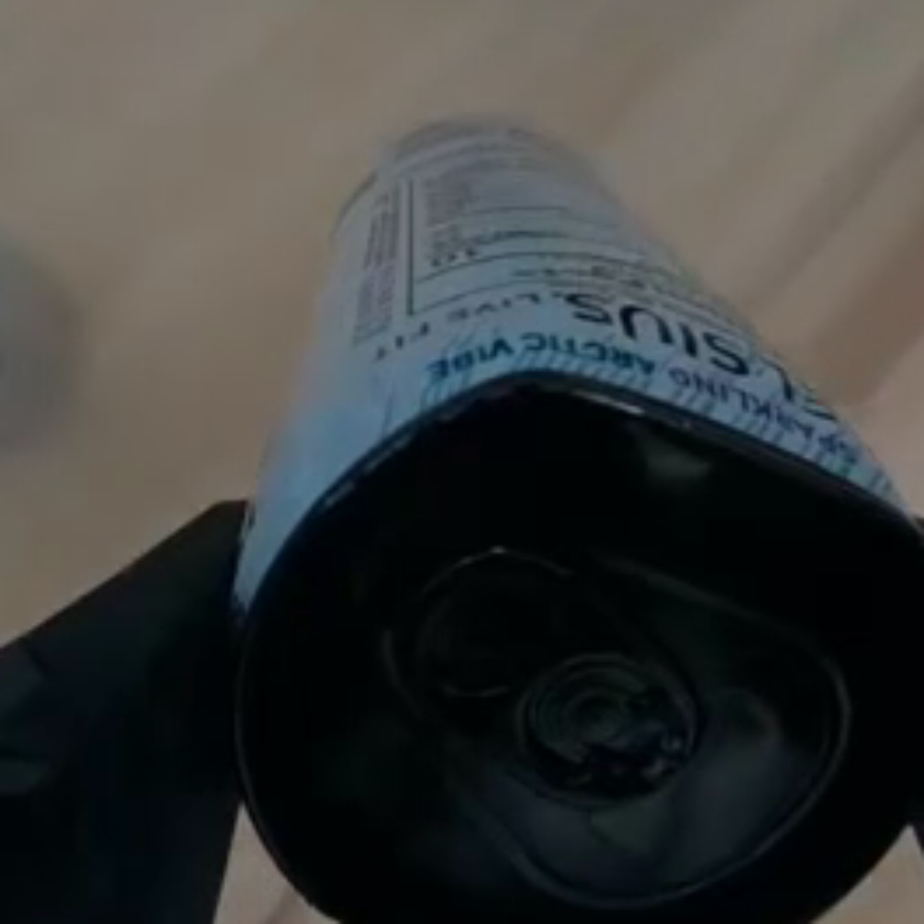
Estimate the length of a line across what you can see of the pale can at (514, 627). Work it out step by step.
Actual size ≈ 5.4 cm
Opposite edges: (278, 864), (778, 364)
Apparent size = √((778 − 278)² + (864 − 364)²) = 707 px
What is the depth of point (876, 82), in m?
0.335
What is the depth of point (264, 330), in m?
0.297
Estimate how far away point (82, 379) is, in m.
0.287
